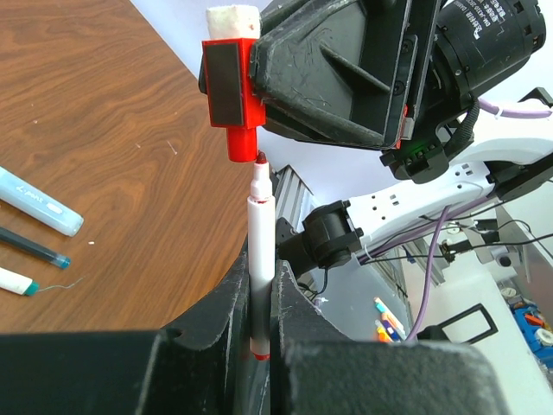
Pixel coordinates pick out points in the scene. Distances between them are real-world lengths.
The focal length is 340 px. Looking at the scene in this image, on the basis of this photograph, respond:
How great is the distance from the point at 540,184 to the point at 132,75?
0.599m

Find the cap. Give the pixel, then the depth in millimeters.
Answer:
[232, 96], 92 millimeters

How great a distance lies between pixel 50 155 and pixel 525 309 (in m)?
2.844

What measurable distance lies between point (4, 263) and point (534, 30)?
1.307 feet

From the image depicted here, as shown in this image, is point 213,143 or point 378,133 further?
point 213,143

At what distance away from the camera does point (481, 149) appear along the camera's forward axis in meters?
0.334

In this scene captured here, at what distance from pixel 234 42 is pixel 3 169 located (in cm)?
29.1

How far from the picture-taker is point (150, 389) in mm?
33

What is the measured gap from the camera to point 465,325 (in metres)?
2.007

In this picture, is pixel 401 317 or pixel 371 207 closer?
pixel 371 207

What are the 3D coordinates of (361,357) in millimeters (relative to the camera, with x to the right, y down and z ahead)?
(8, 16, 36)

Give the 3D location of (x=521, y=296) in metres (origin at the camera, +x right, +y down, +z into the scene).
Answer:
(1.723, 0.623, 2.395)

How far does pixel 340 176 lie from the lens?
79.8 cm

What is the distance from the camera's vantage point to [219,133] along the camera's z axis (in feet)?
2.068

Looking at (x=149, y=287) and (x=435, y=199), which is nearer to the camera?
(x=149, y=287)

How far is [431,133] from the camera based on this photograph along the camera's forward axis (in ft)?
0.862

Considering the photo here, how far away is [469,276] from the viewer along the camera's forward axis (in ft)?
8.421

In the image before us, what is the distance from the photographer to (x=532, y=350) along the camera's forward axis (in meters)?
2.090
